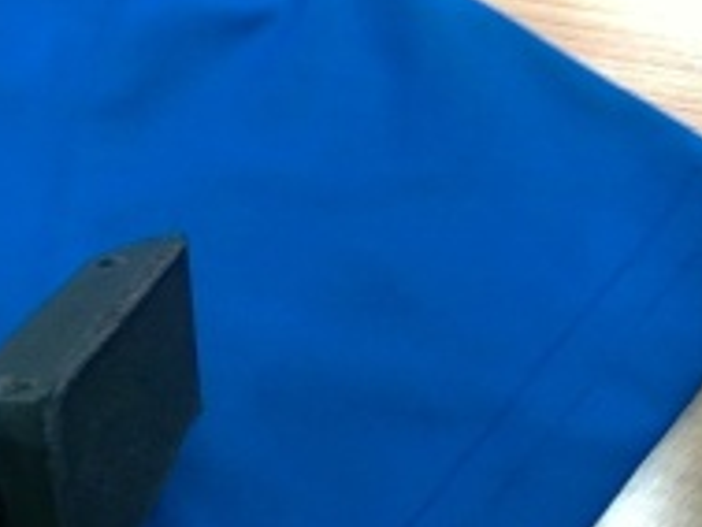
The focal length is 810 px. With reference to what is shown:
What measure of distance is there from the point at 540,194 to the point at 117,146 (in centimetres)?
7.3

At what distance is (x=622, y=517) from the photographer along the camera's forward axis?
107 millimetres

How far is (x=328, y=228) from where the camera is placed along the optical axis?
0.429ft

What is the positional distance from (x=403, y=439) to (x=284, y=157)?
0.172 ft

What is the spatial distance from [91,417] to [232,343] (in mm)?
52

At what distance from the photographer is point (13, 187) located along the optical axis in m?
0.14

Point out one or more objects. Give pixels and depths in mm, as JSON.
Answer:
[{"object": "sleeve hem", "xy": [629, 332], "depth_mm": 118}]

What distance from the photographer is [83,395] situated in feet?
0.23

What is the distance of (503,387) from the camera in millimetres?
116

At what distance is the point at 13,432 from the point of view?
66 millimetres

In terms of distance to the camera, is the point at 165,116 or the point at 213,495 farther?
the point at 165,116

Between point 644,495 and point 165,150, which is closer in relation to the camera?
point 644,495

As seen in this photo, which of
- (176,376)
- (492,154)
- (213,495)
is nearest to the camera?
(176,376)

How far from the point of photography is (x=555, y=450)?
0.11 m

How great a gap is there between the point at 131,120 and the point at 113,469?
83mm

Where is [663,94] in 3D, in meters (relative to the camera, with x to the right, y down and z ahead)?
(0.055, -0.030, 0.138)

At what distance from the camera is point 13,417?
66 mm

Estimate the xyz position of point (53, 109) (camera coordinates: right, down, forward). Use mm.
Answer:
(-53, -28, 147)
